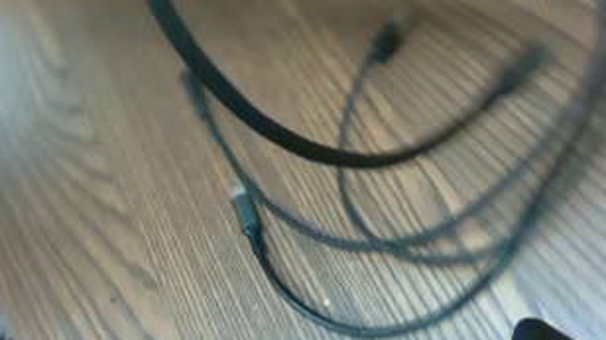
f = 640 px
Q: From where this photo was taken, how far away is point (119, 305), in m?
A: About 0.368 m.
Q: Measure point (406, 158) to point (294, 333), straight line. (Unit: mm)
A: About 108 mm.
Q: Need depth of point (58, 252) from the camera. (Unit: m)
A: About 0.394 m.
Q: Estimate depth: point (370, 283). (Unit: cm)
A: About 33.0 cm.
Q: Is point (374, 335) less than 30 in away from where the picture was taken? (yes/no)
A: Yes.
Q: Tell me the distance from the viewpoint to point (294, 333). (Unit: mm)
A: About 333 mm.
